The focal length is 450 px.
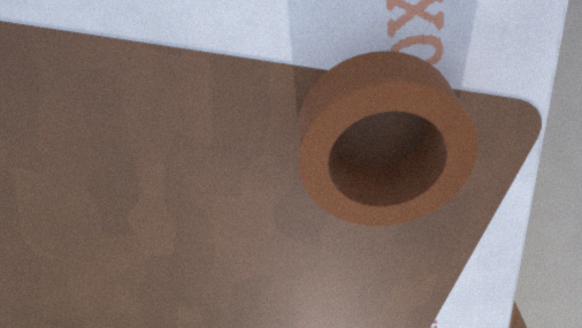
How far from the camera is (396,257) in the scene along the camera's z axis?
0.559 feet

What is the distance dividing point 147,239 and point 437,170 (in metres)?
0.106

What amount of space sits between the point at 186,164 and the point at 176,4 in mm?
51

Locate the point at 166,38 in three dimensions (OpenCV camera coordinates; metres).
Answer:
(-0.033, -0.034, 0.120)

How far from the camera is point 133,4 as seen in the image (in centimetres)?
11.4

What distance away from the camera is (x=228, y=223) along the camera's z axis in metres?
0.160

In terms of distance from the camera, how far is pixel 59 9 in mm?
115

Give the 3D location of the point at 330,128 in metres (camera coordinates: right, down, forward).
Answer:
(0.010, -0.009, 0.113)

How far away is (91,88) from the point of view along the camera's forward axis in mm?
128

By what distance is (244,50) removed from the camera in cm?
12.1

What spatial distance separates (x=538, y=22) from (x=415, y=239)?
84 millimetres

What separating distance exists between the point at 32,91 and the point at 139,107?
0.098 feet

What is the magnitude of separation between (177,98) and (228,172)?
0.030 metres

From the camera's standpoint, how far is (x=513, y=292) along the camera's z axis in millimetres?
185

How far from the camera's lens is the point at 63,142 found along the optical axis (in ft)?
0.459

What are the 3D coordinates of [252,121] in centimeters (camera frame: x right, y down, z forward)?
(-1.2, -1.3, 13.5)

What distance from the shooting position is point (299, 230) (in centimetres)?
16.2
